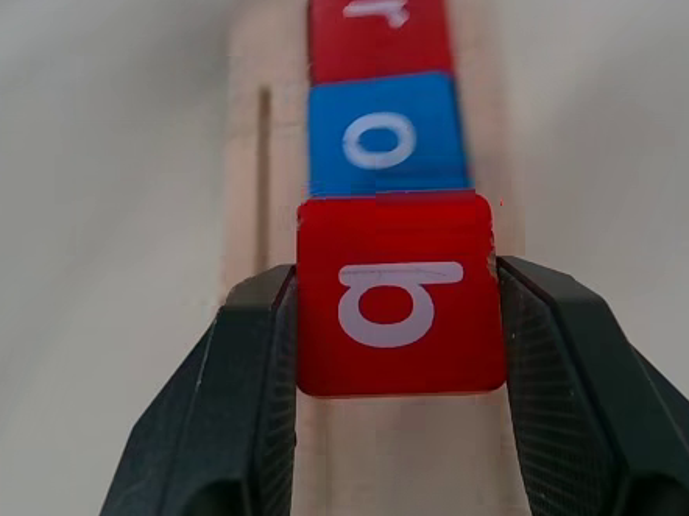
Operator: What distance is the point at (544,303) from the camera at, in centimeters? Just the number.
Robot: 7.8
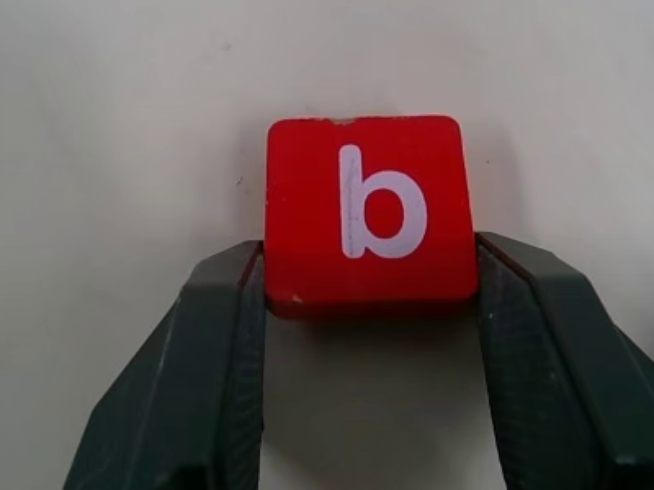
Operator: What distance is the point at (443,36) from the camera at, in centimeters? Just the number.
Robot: 12.7
